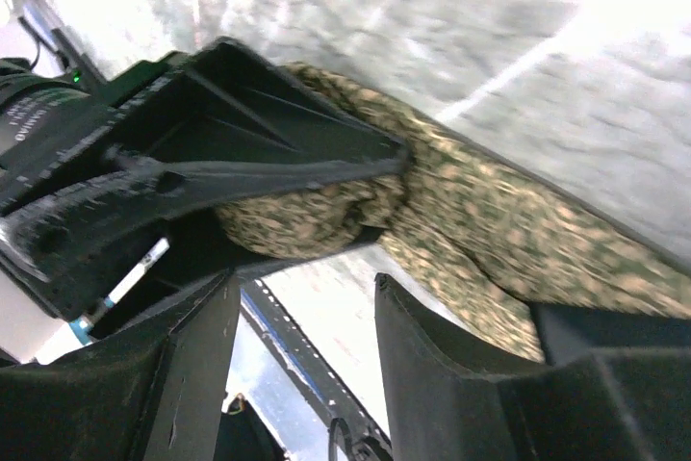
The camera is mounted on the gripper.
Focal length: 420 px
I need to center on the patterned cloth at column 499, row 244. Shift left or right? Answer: right
